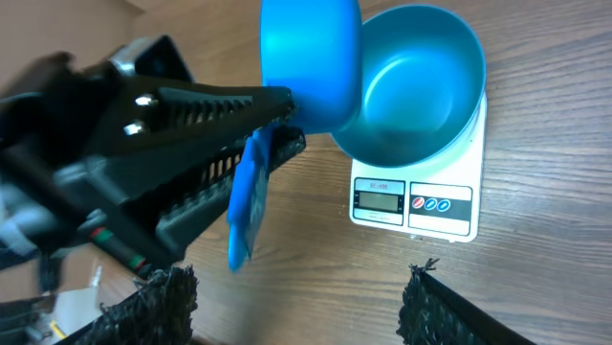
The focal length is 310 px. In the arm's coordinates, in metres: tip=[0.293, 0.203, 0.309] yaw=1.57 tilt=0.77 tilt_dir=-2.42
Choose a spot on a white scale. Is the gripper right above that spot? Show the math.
White scale: pixel (417, 199)
Going straight down, the gripper lands at: (449, 231)
Offset right in the image ≈ -0.032 m
Offset up in the image ≈ 0.036 m
Image right, in the arm's axes = (cos(yaw), sin(yaw)) = (cos(1.57), sin(1.57)) = (0.001, 1.000)
Image up, in the arm's axes = (-sin(yaw), cos(yaw)) = (-1.000, 0.001)
Move = offset right × image right + offset up × image up = -0.032 × (0.001, 1.000) + 0.036 × (-1.000, 0.001) = (-0.036, -0.032) m
Goal = tip + move = (0.293, 0.203) + (-0.036, -0.032) = (0.257, 0.171) m
Distance to move = √((-0.036)² + (-0.032)²) = 0.048 m
Lined up (within 0.02 m)? 0.048 ≥ 0.02, so no
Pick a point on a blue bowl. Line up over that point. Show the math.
Blue bowl: pixel (424, 72)
Going straight down, the gripper lands at: (449, 231)
Offset right in the image ≈ -0.014 m
Offset up in the image ≈ 0.182 m
Image right, in the arm's axes = (cos(yaw), sin(yaw)) = (cos(1.57), sin(1.57)) = (0.001, 1.000)
Image up, in the arm's axes = (-sin(yaw), cos(yaw)) = (-1.000, 0.001)
Move = offset right × image right + offset up × image up = -0.014 × (0.001, 1.000) + 0.182 × (-1.000, 0.001) = (-0.182, -0.014) m
Goal = tip + move = (0.293, 0.203) + (-0.182, -0.014) = (0.111, 0.189) m
Distance to move = √((-0.182)² + (-0.014)²) = 0.183 m
Lined up before moving (within 0.02 m)? 0.183 ≥ 0.02, so no
